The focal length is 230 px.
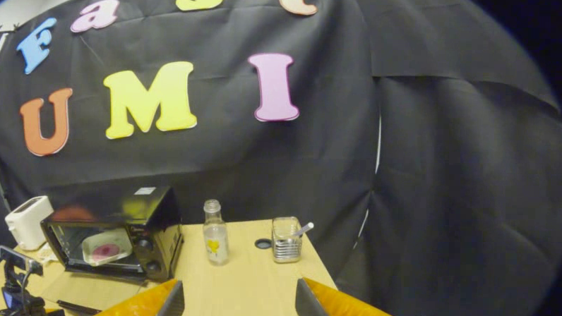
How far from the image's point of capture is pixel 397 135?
0.822 m

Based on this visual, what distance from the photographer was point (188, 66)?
713 mm

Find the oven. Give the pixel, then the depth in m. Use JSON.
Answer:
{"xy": [111, 242], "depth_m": 0.412}

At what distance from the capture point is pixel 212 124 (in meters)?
0.763

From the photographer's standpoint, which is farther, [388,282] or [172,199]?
[388,282]

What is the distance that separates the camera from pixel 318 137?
881 millimetres

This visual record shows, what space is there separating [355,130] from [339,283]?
3.098ft

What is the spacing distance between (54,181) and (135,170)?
391 mm

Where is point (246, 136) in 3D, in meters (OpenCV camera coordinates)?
(-0.121, -0.090, 0.802)

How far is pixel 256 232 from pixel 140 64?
2.658 feet

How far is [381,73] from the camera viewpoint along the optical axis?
84.2 cm

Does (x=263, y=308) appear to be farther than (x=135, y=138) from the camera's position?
No

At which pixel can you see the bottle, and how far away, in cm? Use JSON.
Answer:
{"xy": [214, 232], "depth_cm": 47.7}

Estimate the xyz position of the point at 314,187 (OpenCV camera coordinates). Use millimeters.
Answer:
(140, 132, 910)

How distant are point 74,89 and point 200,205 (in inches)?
29.70

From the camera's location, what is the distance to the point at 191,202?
2.534 feet

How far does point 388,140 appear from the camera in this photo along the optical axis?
0.872 m

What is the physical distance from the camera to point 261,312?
1.111 ft

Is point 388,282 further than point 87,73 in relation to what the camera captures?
Yes
